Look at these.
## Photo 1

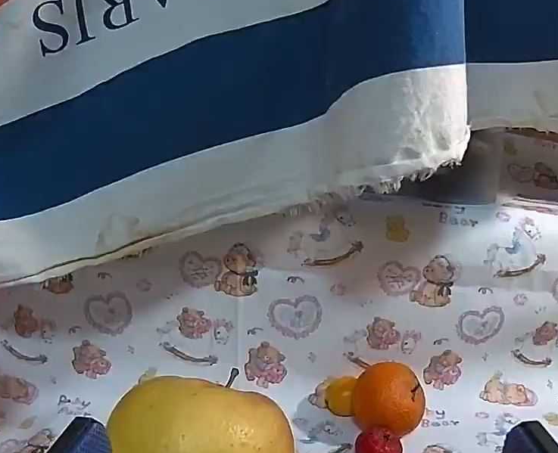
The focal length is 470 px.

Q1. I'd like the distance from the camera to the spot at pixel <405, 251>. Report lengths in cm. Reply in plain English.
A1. Depth: 29.6 cm.

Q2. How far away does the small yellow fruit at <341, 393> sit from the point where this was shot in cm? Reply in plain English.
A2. I'd say 29.9 cm.

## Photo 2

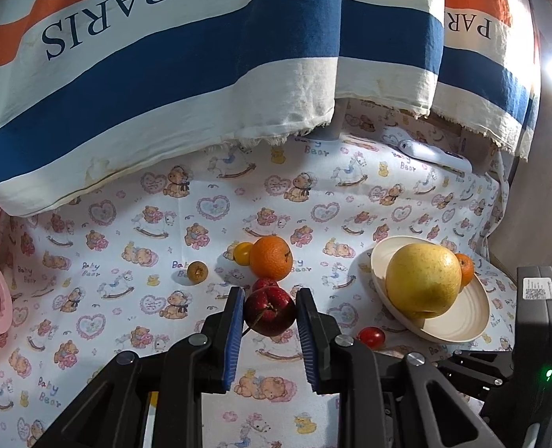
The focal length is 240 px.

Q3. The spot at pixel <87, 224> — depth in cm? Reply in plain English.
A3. 22.0 cm, roughly.

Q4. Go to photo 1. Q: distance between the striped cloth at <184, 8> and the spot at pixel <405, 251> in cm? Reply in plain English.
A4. Close to 20.5 cm.

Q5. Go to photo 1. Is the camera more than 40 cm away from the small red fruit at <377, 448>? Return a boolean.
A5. False

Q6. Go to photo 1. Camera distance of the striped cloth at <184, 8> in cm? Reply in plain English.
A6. Depth: 24.9 cm.

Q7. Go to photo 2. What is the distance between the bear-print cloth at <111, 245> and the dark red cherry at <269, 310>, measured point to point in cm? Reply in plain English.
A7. Around 24.4 cm.

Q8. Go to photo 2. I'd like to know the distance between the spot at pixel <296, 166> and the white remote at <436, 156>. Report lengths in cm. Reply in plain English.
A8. Roughly 21.4 cm in a straight line.

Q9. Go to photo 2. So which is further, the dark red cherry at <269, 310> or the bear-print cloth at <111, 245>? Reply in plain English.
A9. Probably the bear-print cloth.

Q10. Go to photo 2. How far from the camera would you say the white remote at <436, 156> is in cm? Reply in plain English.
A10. Maybe 28.1 cm.

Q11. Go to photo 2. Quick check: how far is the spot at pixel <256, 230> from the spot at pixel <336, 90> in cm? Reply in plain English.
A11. The distance is about 18.0 cm.

